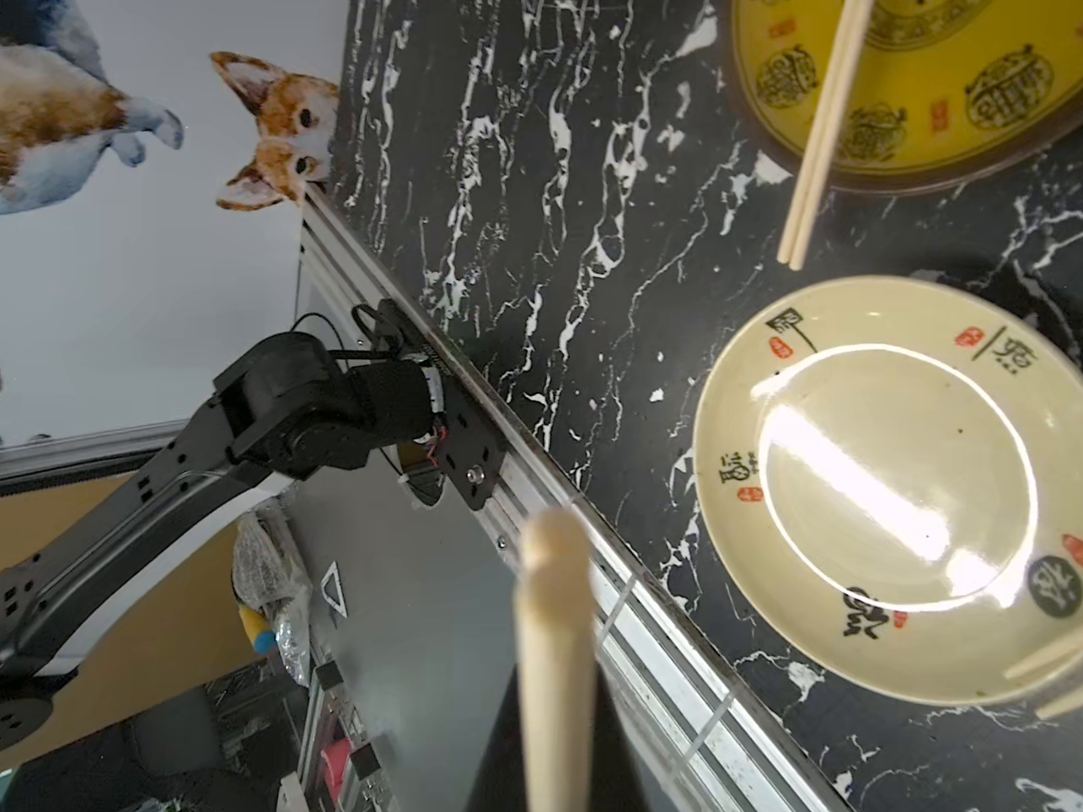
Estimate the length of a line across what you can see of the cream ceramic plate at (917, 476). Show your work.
Actual size ≈ 14.8 cm
Edge pixels: (801, 648), (1028, 326)
Size in the image = √((1028 - 801)² + (648 - 326)²) = 394 px
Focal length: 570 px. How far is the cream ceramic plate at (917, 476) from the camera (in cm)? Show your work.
Distance = focal length · actual size / size in the image = 570 · 14.8 / 394 = 21.4 cm
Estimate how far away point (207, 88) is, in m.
0.534
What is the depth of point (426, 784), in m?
0.589
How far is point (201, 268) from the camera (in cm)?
62.5
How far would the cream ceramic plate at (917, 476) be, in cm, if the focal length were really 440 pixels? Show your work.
Distance = focal length · actual size / size in the image = 440 · 14.8 / 394 = 16.5 cm
